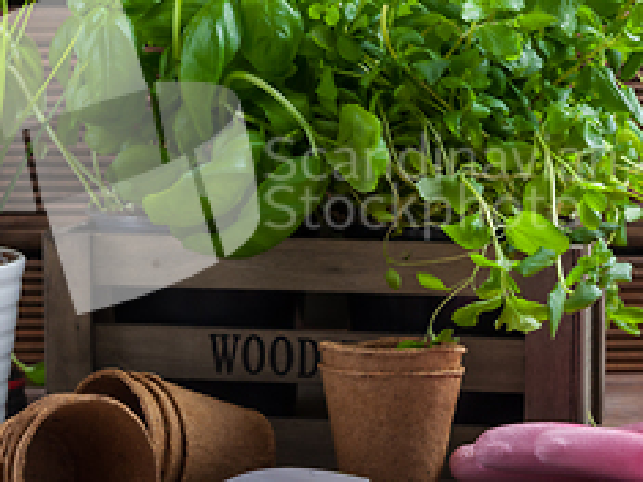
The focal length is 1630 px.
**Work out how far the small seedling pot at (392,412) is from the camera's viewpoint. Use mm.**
843

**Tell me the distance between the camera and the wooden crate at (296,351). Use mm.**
934

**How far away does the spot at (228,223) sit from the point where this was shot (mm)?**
892

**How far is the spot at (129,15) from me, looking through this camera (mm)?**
931

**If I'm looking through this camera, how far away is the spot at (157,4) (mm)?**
928

